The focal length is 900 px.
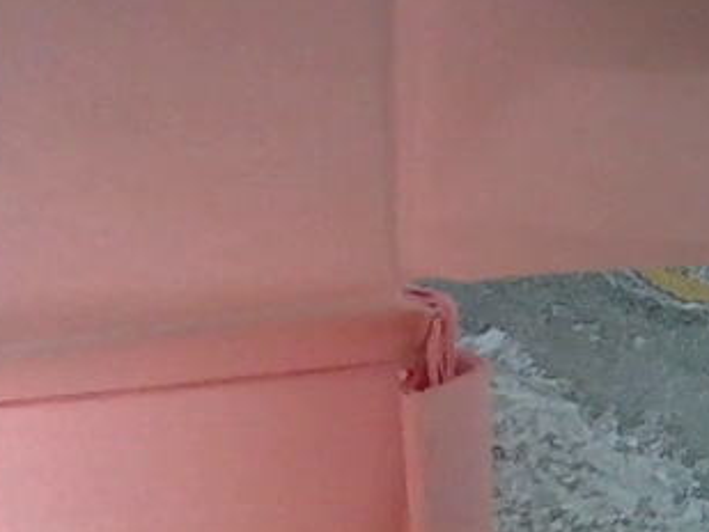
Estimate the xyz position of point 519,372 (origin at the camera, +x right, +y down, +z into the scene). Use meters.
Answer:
(0.019, 0.012, 0.103)

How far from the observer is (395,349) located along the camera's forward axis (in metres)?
0.108

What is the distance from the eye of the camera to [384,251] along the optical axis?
109mm

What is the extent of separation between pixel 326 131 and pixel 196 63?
0.056ft

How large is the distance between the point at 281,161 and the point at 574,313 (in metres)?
0.039

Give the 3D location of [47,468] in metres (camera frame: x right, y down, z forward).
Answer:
(-0.038, 0.025, 0.114)

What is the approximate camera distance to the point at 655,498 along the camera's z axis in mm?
103

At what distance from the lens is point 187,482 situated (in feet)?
0.369

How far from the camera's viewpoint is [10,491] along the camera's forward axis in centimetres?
11.4

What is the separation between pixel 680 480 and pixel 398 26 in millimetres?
64

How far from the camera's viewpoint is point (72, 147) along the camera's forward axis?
111mm

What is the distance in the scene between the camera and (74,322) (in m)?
0.114

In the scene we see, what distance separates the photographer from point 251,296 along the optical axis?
0.367ft

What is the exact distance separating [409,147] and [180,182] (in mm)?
28

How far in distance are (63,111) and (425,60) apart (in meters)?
0.043

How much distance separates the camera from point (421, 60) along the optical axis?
0.107m

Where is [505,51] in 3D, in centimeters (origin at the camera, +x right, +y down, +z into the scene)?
(1.8, -2.5, 10.6)
